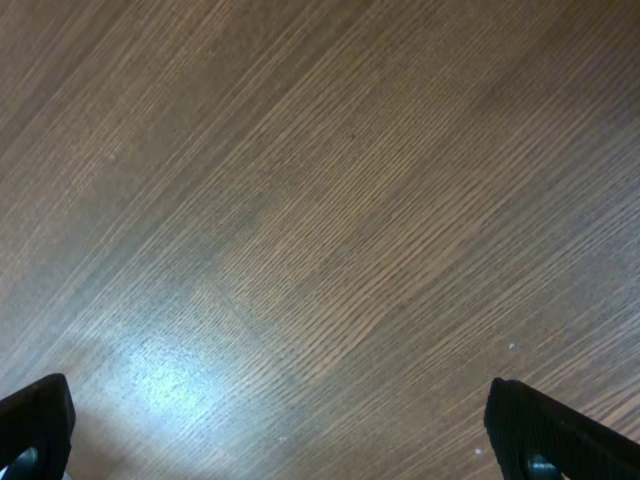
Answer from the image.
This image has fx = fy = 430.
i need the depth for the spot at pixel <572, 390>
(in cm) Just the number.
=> 25.1
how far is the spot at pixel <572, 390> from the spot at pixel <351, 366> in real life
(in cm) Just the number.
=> 12.4
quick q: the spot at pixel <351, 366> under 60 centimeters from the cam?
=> Yes.
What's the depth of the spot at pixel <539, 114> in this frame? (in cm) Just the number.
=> 24.4
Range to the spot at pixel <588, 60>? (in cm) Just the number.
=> 23.8
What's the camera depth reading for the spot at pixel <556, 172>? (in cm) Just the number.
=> 24.5
